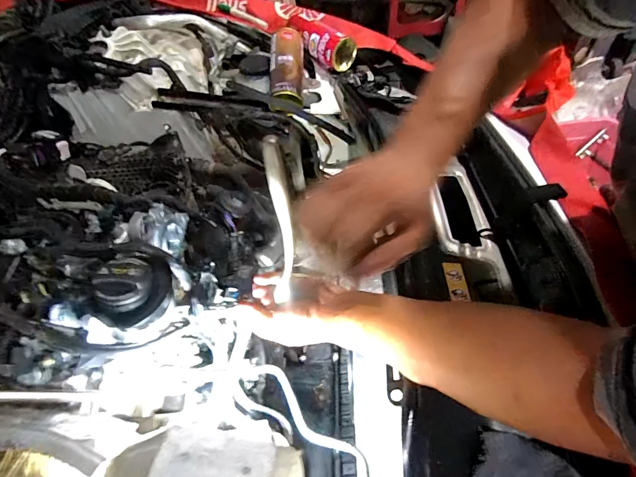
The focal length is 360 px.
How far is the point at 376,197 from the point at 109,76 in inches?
25.97

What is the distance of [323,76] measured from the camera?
763 millimetres

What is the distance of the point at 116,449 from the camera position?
12.37 inches

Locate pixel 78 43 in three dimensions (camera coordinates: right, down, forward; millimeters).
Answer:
(-434, -356, 681)

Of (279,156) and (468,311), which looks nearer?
(468,311)

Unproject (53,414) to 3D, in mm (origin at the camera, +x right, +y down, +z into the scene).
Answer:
(-236, 158, 337)

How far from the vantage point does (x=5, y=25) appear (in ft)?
2.524

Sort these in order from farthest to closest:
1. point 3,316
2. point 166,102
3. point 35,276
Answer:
point 166,102 > point 35,276 > point 3,316

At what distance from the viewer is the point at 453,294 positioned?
1.470ft

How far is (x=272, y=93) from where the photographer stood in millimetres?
673

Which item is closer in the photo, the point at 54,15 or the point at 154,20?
the point at 54,15

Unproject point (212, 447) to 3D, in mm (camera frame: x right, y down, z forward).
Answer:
(-83, 167, 294)

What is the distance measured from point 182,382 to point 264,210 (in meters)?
0.363

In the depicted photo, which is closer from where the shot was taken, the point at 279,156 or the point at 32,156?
the point at 279,156

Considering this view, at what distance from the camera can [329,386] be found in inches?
34.32

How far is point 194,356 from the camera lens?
493mm

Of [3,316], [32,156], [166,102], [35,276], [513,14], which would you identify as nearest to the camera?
[513,14]

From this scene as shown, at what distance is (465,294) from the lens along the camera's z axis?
44.2cm

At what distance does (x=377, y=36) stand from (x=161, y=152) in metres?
0.559

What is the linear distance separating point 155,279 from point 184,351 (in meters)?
0.153

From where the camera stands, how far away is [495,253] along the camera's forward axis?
505mm

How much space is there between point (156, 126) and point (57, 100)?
0.197 m

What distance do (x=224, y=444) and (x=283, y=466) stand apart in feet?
0.171
